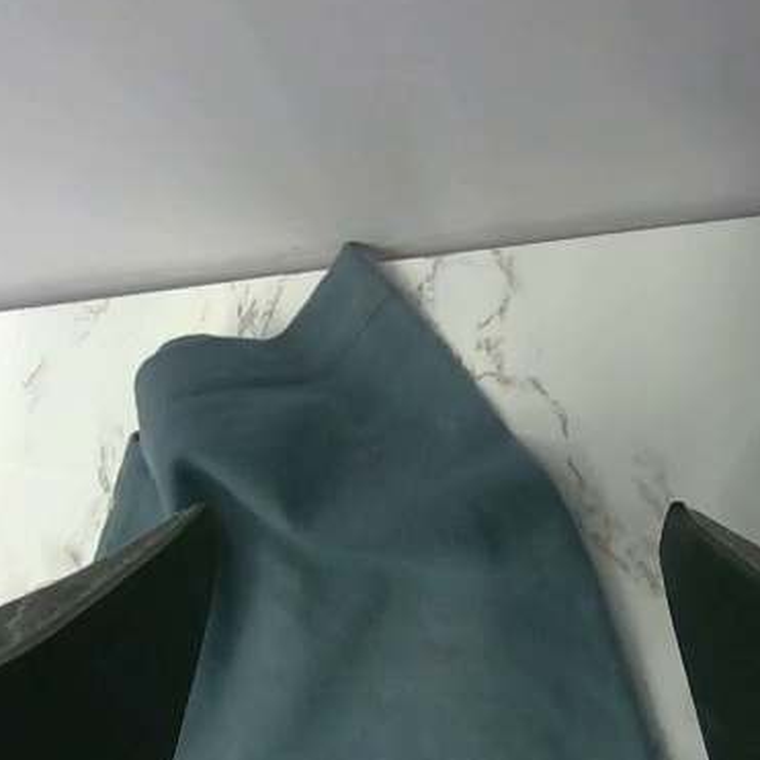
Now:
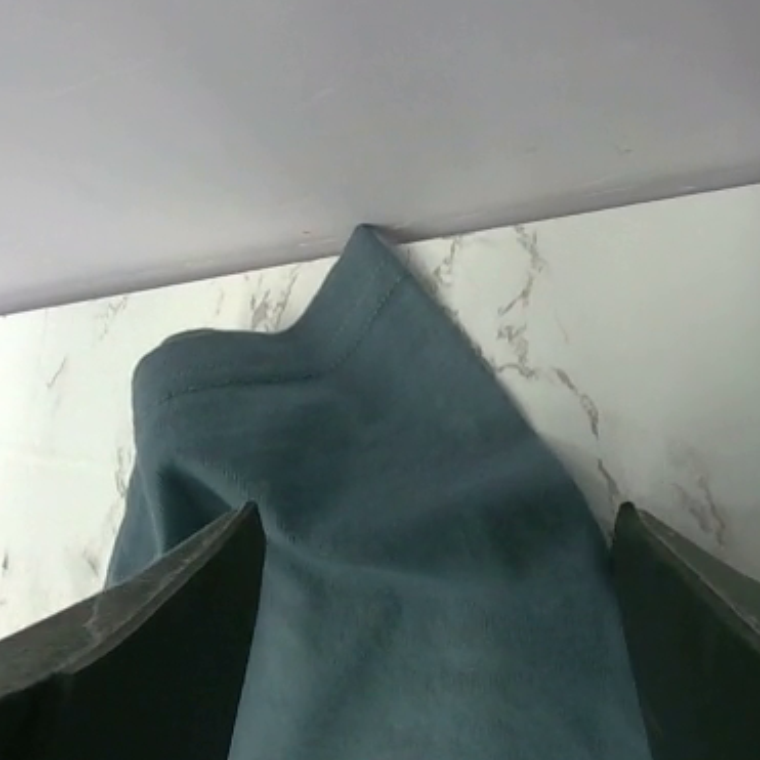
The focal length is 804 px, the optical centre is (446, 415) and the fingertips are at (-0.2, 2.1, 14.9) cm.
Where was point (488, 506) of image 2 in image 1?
[472, 498]
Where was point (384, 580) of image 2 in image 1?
[374, 565]
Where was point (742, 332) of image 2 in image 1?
[692, 349]
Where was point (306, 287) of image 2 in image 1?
[293, 298]
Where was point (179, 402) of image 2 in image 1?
[184, 402]
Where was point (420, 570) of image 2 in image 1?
[409, 555]
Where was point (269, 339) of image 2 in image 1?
[262, 345]
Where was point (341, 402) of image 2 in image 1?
[333, 404]
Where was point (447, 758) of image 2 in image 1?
[432, 723]
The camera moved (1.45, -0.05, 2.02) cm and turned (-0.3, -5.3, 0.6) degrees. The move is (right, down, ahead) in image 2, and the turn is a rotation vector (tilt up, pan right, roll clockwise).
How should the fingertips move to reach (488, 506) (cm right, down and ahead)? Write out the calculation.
Match in image 1: (472, 498)
Lens distortion: small
With the camera's turn undone = (472, 498) rotated by (0.3, 5.3, -0.6) degrees = (548, 494)
Parallax in x = 548 - 488 = 60 px
Pixels from centre = 548 - 446 = 102 px
Depth = (focal length * move right - pixels from centre * move ahead) / parallax = (804 * 1.45 - 102 * 2.02) / 60 = (1165.8 - 206.04) / 60 = 959.76 / 60 = 16.0 cm
Right of the camera = (x - centre x) * depth / focal length = (488 - 446) * 16.0 / 804 = 0.8 cm
Down from the camera = (y - centre y) * depth / focal length = (506 - 415) * 16.0 / 804 = 1.8 cm
From the fingertips = (right, down, depth) - fingertips = (0.8, 1.8, 16.0) - (-0.2, 2.1, 14.9) = (1.0, -0.3, 1.1) cm
If I closed now, would that point be between the fingertips? maybe
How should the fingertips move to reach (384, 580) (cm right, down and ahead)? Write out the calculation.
Match in image 1: (374, 565)
Lens distortion: small
With the camera's turn undone = (374, 565) rotated by (0.3, 5.3, -0.6) degrees = (450, 560)
Parallax in x = 450 - 384 = 66 px
Pixels from centre = 450 - 446 = 4 px
Depth = (focal length * move right - pixels from centre * move ahead) / parallax = (804 * 1.45 - 4 * 2.02) / 66 = (1165.8 - 8.08) / 66 = 1157.72 / 66 = 17.5 cm
Right of the camera = (x - centre x) * depth / focal length = (384 - 446) * 17.5 / 804 = -1.3 cm
Down from the camera = (y - centre y) * depth / focal length = (580 - 415) * 17.5 / 804 = 3.6 cm
From the fingertips = (right, down, depth) - fingertips = (-1.3, 3.6, 17.5) - (-0.2, 2.1, 14.9) = (-1.1, 1.5, 2.6) cm
If I closed now, would that point be between the fingertips? no
